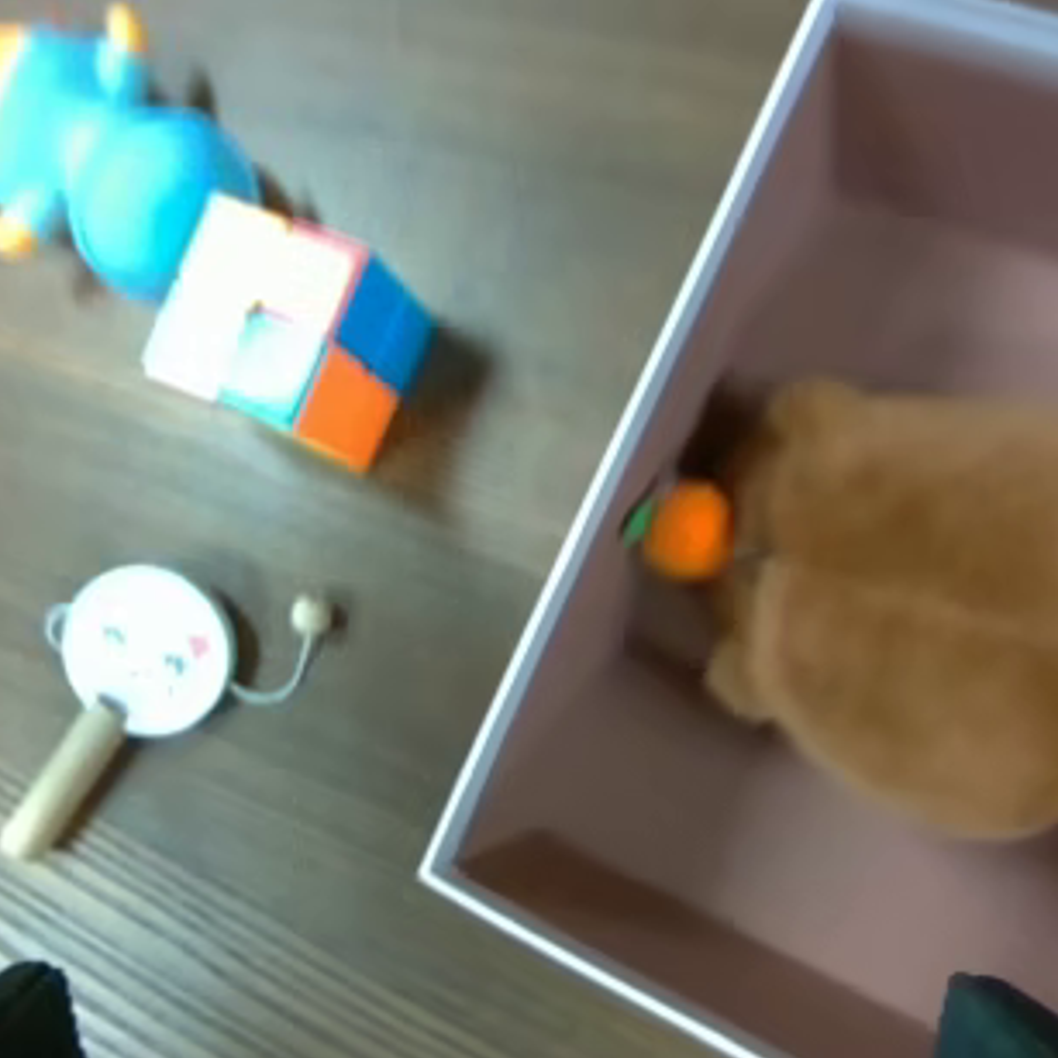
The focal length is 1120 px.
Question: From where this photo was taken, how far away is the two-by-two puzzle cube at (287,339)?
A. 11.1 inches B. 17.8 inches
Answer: A

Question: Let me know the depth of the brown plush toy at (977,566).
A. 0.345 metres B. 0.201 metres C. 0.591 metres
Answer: B

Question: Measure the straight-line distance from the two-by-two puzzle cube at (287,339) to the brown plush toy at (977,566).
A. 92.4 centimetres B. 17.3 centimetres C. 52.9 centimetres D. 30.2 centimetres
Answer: B

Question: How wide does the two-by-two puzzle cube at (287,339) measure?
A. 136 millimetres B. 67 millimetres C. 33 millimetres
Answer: B

